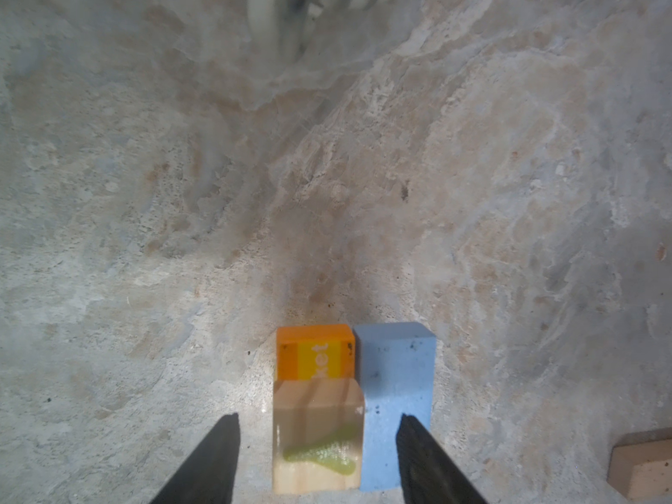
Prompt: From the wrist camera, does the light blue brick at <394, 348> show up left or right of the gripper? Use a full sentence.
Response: Relative to the end effector, the light blue brick at <394, 348> falls on the right.

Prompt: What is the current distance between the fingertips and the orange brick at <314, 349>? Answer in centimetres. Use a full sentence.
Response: The gap from the gripper tips to the orange brick at <314, 349> is around 2.4 cm.

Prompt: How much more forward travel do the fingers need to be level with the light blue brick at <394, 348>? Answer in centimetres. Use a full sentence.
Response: Ignoring sideways offset, the light blue brick at <394, 348> is ahead of the fingertips along the gripper's axis by 2.0 cm.

